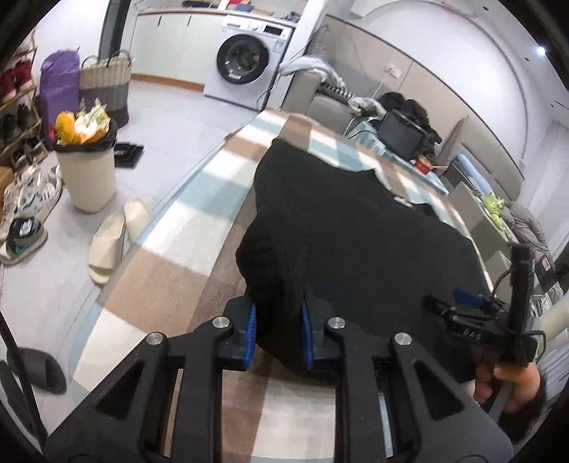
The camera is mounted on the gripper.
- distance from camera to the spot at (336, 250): 19.0 centimetres
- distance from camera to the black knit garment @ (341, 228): 21.1 centimetres
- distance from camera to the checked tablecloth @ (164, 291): 14.8 centimetres
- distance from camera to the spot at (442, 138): 235.4 centimetres
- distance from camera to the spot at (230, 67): 174.9 centimetres
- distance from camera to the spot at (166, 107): 169.4 centimetres
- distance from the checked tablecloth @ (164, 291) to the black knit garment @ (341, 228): 16.9 centimetres
